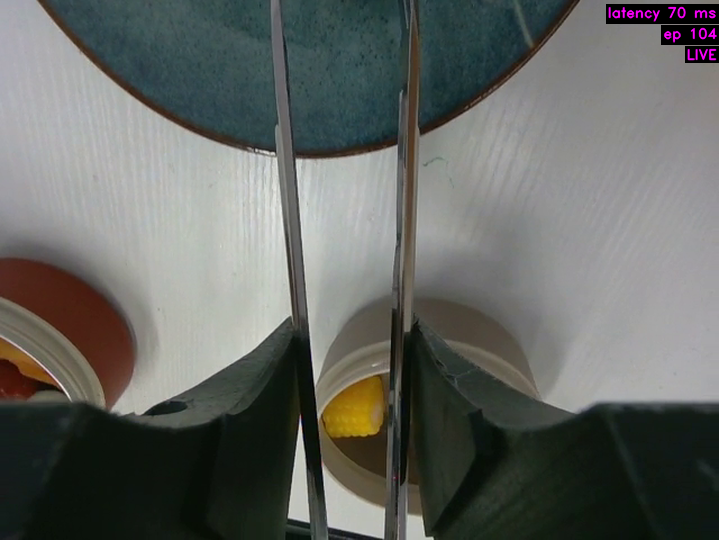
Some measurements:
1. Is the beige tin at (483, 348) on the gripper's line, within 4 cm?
No
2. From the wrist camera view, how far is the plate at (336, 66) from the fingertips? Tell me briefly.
My estimate: 9.6 cm.
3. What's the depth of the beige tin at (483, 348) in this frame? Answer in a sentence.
That's 19.8 cm.
